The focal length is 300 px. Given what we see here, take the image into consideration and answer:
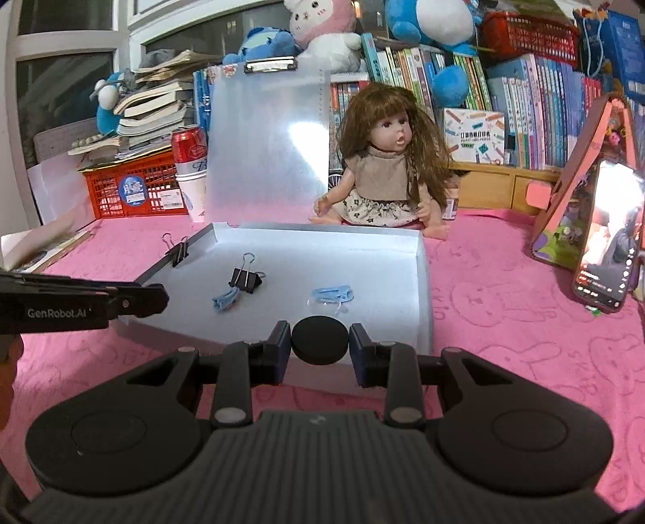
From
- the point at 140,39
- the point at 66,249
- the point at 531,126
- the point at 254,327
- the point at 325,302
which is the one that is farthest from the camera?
the point at 140,39

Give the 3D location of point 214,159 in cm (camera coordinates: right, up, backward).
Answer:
(-18.9, 17.8, -50.2)

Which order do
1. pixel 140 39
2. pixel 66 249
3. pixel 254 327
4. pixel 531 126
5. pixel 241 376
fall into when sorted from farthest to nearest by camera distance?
pixel 140 39 > pixel 66 249 > pixel 531 126 > pixel 254 327 > pixel 241 376

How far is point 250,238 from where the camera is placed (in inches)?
16.49

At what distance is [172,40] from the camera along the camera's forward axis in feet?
2.14

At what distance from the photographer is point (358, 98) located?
39.6 cm

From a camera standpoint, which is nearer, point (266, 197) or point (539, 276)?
point (539, 276)

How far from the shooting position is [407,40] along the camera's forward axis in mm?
436

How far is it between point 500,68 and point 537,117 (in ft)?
0.44

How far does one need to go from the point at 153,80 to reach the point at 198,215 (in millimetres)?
331

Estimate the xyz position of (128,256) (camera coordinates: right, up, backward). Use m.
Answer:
(-0.317, 0.000, -0.428)

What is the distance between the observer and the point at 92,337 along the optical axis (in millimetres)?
253

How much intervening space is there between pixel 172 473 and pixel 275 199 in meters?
0.48

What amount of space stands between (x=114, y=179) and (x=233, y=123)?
37.6 centimetres

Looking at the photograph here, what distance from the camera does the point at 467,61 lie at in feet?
1.41

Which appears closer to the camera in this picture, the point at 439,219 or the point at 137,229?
the point at 439,219

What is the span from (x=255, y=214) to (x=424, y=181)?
11.07 inches

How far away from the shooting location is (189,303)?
0.993ft

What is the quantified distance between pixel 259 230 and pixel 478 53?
569 millimetres

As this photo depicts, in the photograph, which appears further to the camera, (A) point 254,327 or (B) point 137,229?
(B) point 137,229

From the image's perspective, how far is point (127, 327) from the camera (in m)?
0.24

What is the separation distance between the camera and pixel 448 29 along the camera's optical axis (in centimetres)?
41.0

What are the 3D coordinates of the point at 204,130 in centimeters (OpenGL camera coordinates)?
(-21.0, 23.2, -48.9)
